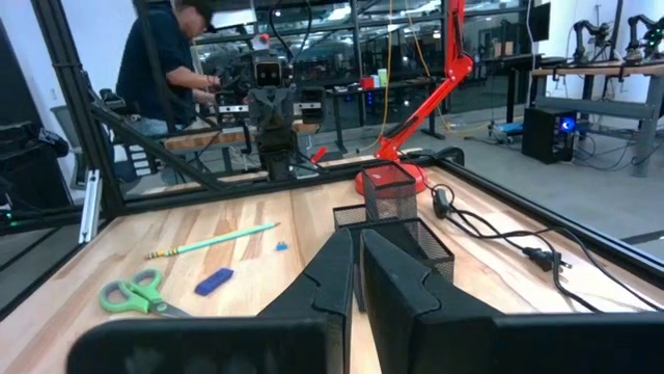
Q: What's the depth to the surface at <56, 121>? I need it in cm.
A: 302.6 centimeters
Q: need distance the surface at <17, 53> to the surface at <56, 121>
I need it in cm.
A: 57.6 centimeters
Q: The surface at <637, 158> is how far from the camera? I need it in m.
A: 2.581 meters
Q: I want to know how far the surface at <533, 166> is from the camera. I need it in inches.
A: 119.0 inches
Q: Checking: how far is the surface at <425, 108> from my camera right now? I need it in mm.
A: 692 millimeters
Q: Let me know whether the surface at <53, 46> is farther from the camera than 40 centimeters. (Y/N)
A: Y
